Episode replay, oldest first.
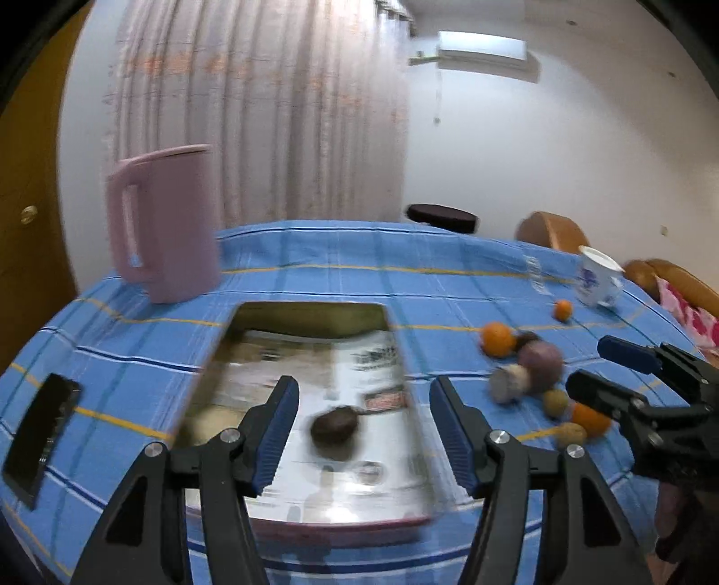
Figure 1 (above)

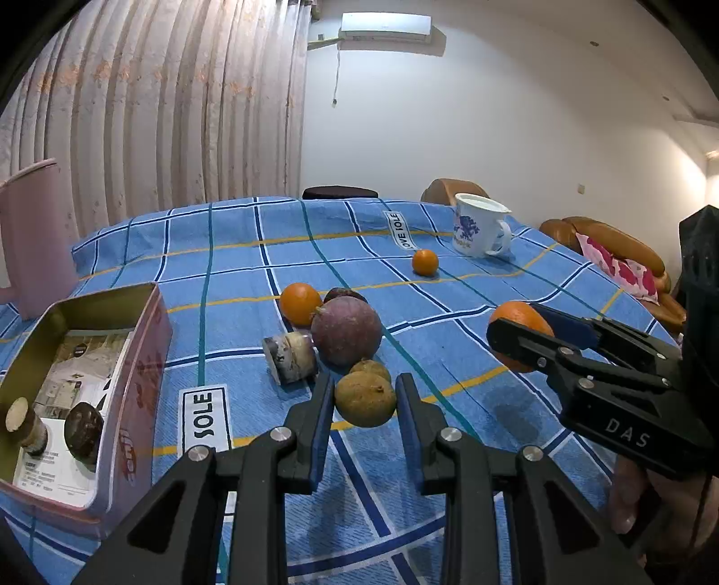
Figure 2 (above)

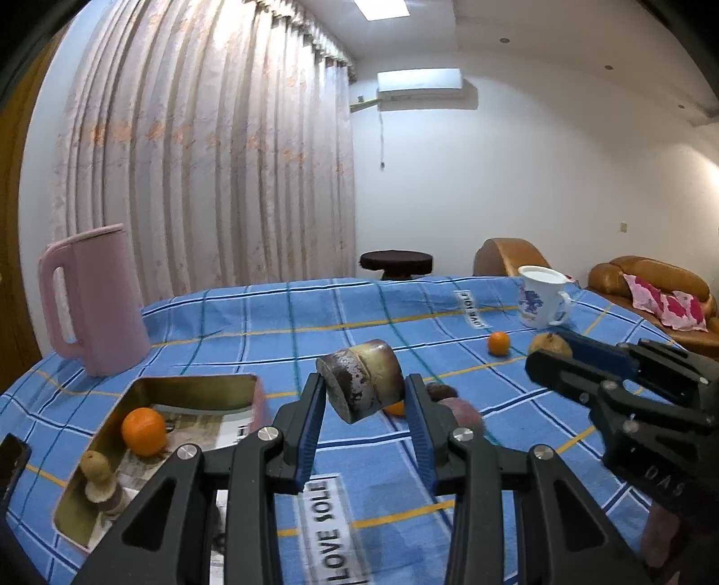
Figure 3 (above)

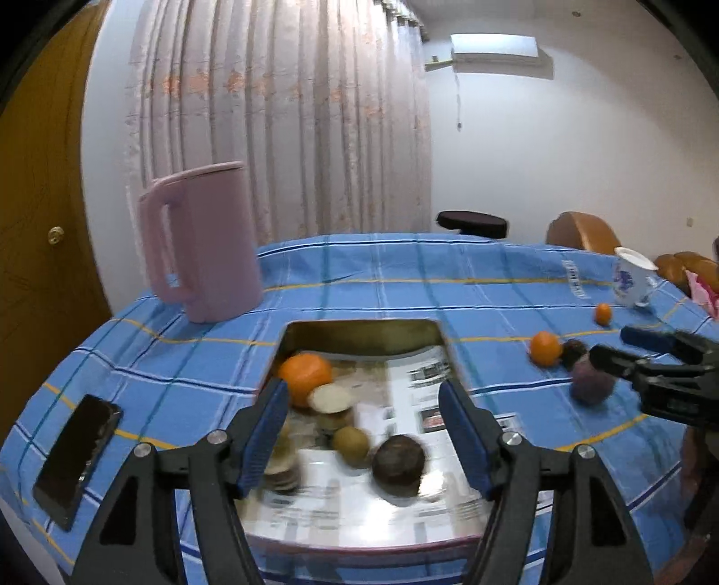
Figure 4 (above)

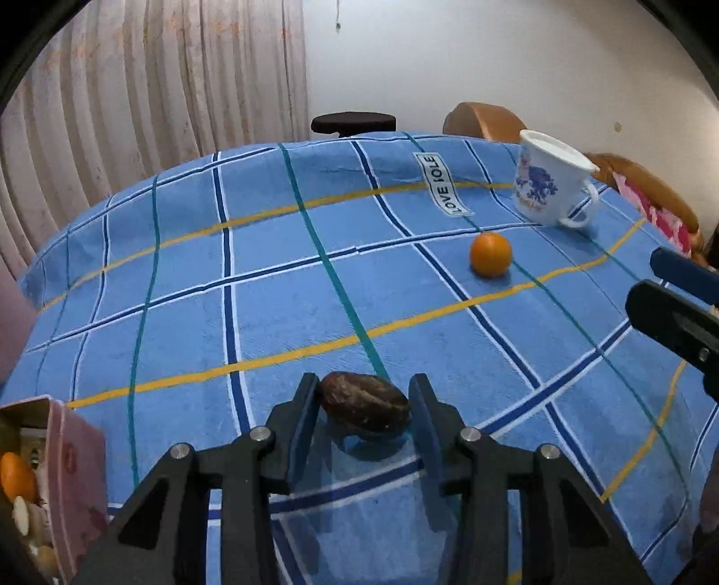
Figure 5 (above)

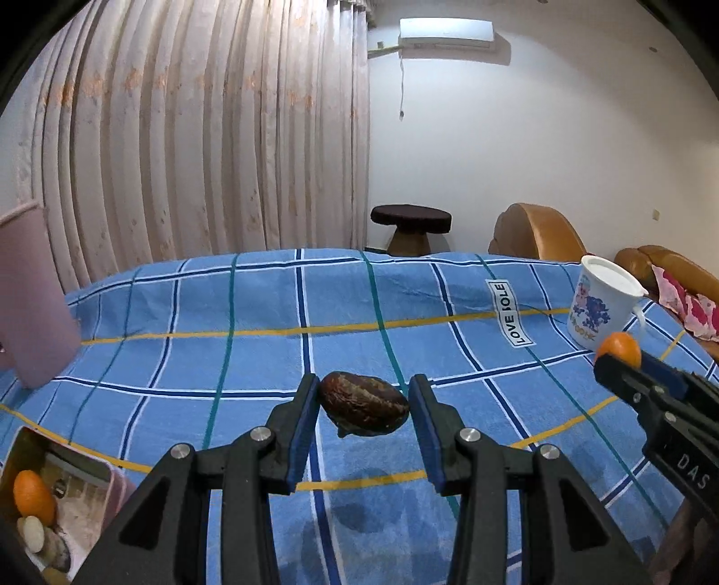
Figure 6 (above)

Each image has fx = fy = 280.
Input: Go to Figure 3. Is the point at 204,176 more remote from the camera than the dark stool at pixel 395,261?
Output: No
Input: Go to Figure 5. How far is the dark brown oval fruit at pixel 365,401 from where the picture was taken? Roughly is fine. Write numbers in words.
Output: One hundred three millimetres
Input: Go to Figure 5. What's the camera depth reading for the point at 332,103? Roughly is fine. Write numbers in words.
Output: One thousand nine hundred sixteen millimetres
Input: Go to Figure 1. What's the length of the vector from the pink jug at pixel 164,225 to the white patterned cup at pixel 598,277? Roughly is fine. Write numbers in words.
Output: Seven hundred fourteen millimetres
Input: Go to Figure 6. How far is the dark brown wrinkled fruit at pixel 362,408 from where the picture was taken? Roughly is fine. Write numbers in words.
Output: One hundred two millimetres
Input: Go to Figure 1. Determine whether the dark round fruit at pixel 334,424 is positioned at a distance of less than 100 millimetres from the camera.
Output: No
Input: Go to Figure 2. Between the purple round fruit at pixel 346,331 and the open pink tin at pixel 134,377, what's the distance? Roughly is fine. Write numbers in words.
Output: One hundred thirty-nine millimetres
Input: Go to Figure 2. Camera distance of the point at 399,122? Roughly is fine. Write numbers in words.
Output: Two thousand one hundred five millimetres
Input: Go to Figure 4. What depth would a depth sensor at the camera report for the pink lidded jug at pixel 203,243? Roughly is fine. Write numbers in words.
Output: Three hundred eight millimetres
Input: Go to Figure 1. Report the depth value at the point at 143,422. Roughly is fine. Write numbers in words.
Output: One hundred fifty-nine millimetres
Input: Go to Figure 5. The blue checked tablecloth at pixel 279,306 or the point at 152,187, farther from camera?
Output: The point at 152,187
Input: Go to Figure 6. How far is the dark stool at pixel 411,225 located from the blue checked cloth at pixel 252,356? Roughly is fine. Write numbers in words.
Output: One thousand eight hundred sixty-seven millimetres
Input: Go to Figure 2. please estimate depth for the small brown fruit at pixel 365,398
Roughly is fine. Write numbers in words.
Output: One hundred ten millimetres
